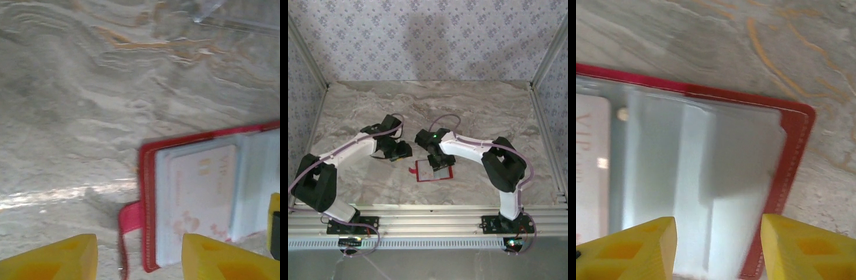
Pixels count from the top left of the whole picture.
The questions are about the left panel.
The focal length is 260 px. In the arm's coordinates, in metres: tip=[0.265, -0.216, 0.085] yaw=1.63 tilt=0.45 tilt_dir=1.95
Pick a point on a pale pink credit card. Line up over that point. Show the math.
Pale pink credit card: pixel (197, 190)
Where the gripper would land: (89, 176)
Offset right in the picture ≈ 0.076 m
Offset up in the picture ≈ -0.022 m
Picture right, in the arm's axes = (cos(yaw), sin(yaw)) = (cos(1.63), sin(1.63)) = (-0.059, 0.998)
Picture up, in the arm's axes = (-sin(yaw), cos(yaw)) = (-0.998, -0.059)
Move = offset right · picture right + offset up · picture up = 0.076 · (-0.059, 0.998) + (-0.022) · (-0.998, -0.059) = (0.017, 0.077) m
Goal = tip + move = (0.265, -0.216) + (0.017, 0.077) = (0.282, -0.139) m
Length of the move = √(0.017² + 0.077²) = 0.079 m
Already lined up (within 0.02 m)? 0.079 ≥ 0.02, so no
